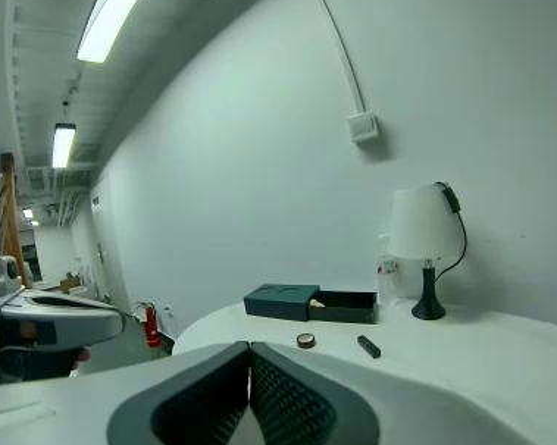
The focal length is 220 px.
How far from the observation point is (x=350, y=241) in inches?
31.16

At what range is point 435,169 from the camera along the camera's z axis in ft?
1.987

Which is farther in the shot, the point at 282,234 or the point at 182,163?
the point at 182,163

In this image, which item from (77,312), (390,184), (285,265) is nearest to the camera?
(77,312)

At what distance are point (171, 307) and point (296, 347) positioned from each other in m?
1.576

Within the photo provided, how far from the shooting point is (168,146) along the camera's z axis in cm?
141.7

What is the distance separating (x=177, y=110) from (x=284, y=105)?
2.854ft

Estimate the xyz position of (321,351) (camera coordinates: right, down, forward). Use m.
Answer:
(0.111, 0.318, 0.499)

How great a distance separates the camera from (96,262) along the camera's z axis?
3345 millimetres

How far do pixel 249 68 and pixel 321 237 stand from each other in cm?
85.1

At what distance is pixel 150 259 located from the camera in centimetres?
181.0

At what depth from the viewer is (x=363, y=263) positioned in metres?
0.771

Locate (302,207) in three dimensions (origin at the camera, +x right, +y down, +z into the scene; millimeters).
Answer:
(94, -59, 888)

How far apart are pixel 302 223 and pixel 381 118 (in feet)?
1.580

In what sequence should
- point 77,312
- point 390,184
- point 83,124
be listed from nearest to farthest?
point 77,312 → point 390,184 → point 83,124

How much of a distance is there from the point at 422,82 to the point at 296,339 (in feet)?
2.815

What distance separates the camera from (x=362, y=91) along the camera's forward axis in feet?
2.272

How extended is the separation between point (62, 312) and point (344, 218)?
0.794 metres

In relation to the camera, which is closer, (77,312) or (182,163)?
(77,312)

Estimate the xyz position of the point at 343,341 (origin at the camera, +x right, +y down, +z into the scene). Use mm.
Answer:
(173, 305, 527)

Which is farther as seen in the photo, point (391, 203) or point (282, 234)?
point (282, 234)

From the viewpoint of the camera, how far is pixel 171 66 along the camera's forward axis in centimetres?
131.5

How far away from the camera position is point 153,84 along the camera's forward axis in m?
1.484
